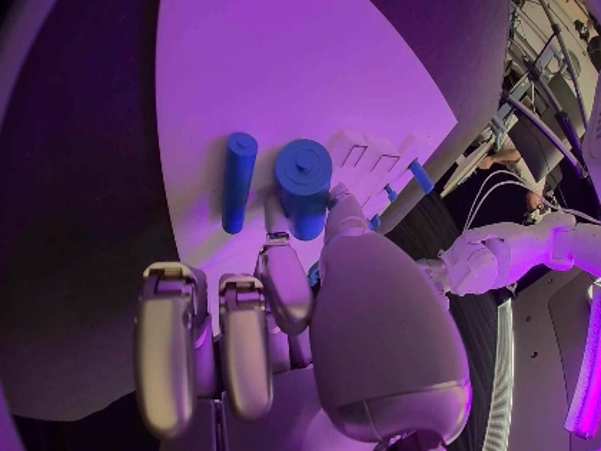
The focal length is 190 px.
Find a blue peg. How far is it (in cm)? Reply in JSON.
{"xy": [239, 182], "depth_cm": 8.7}
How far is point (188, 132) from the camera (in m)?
0.07
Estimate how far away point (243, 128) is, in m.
0.08
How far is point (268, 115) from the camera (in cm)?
8.6
